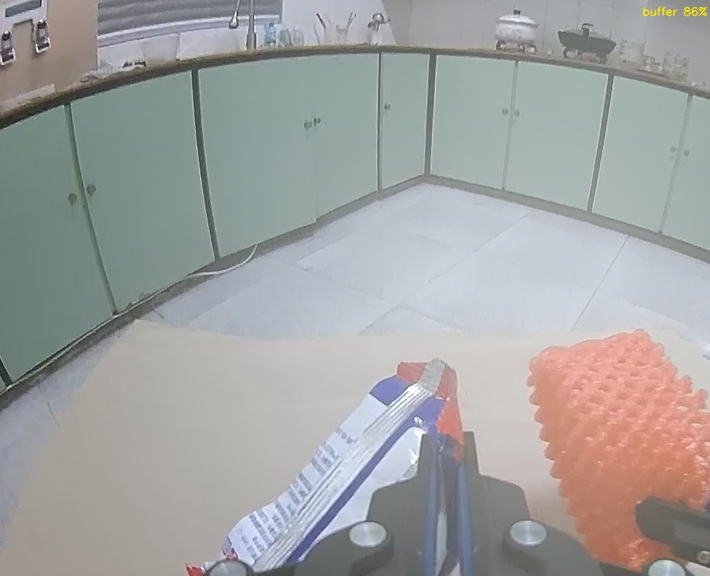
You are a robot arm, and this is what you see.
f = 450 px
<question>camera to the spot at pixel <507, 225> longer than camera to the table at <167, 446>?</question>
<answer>yep</answer>
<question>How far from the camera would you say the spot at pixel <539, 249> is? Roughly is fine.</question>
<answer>about 1.7 meters</answer>
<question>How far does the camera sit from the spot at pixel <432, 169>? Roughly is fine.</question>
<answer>about 2.4 meters</answer>
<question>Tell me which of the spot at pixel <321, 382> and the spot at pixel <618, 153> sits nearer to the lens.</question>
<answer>the spot at pixel <321, 382></answer>
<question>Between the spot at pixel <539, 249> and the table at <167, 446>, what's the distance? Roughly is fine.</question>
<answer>about 1.7 meters</answer>
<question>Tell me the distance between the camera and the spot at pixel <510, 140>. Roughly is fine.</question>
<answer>about 2.0 meters</answer>
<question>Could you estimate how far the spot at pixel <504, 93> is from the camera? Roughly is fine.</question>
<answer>about 2.0 meters</answer>
